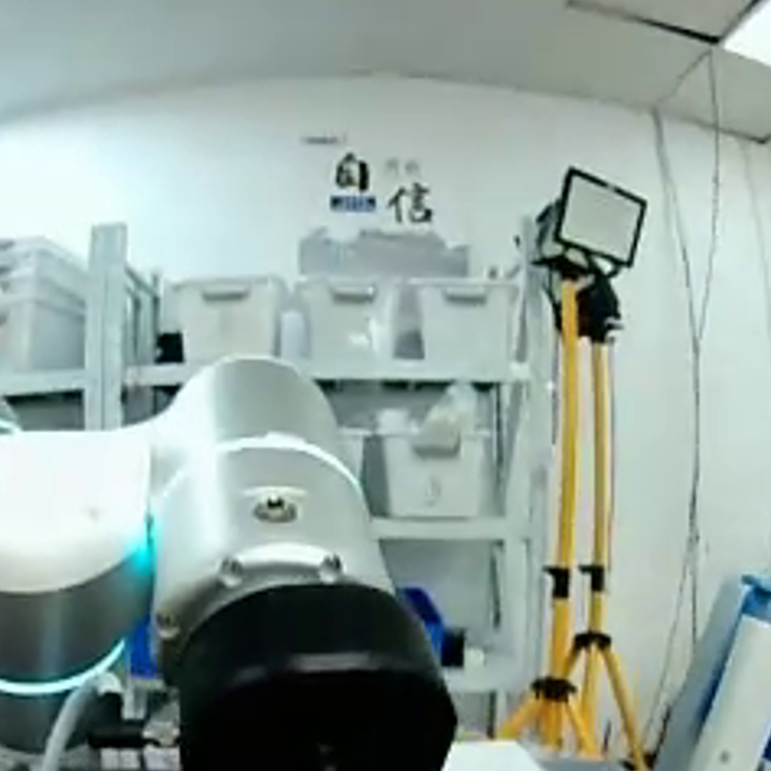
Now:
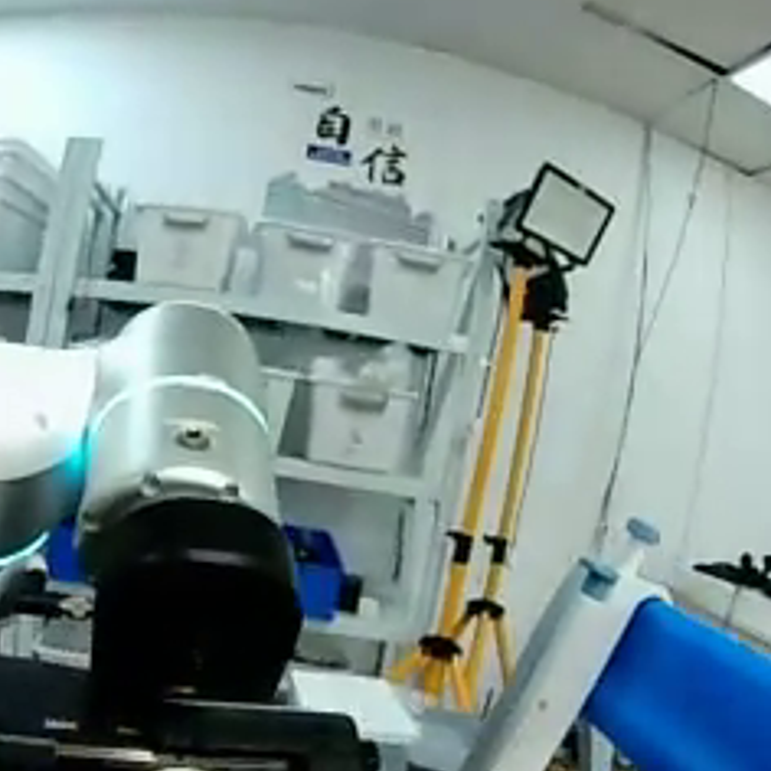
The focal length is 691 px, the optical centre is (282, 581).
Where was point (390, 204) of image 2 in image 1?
[424, 242]
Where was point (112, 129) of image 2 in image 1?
[133, 212]
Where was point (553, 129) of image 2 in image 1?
[564, 136]
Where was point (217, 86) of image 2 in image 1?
[229, 155]
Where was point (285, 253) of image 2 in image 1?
[331, 309]
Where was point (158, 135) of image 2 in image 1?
[181, 212]
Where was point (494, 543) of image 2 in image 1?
[591, 572]
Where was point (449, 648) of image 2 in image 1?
[562, 688]
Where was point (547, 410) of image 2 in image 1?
[618, 423]
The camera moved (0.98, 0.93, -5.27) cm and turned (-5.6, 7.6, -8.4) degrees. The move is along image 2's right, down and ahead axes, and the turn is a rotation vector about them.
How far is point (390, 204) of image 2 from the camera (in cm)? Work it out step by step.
In image 1: (424, 242)
Lens distortion: too large to triangulate
Estimated depth ≈ 216.7 cm
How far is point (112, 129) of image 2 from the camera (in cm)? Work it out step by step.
In image 1: (133, 212)
Lens distortion: too large to triangulate
Estimated depth ≈ 204.9 cm
